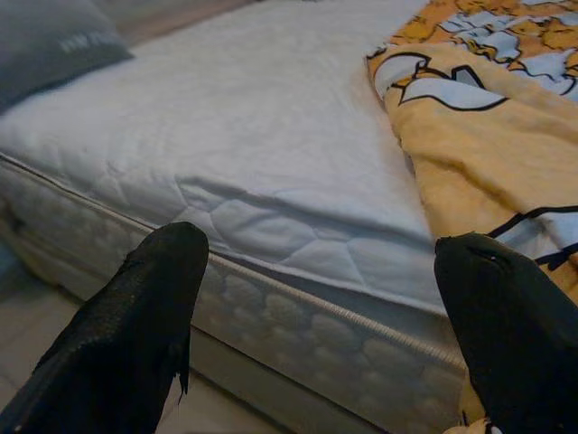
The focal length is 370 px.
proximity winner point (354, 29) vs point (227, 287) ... Point (227, 287)
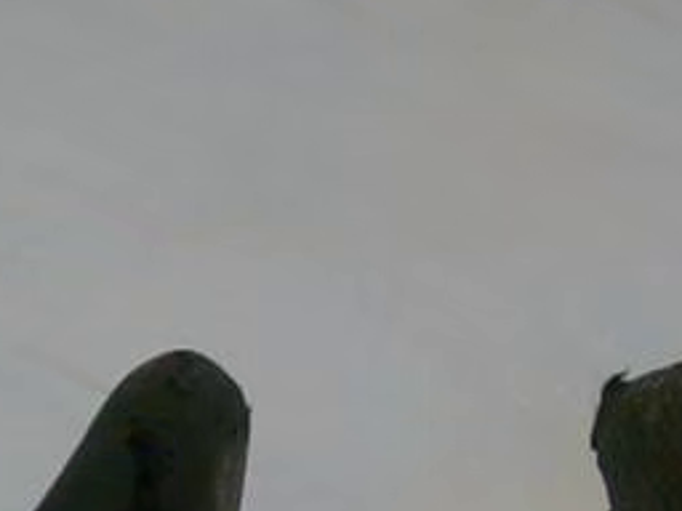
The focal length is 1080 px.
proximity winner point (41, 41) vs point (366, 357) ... Point (366, 357)
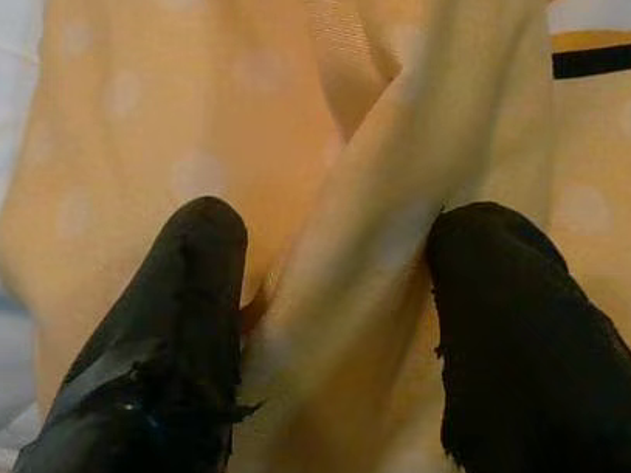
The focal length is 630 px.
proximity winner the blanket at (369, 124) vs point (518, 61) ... The blanket at (369, 124)
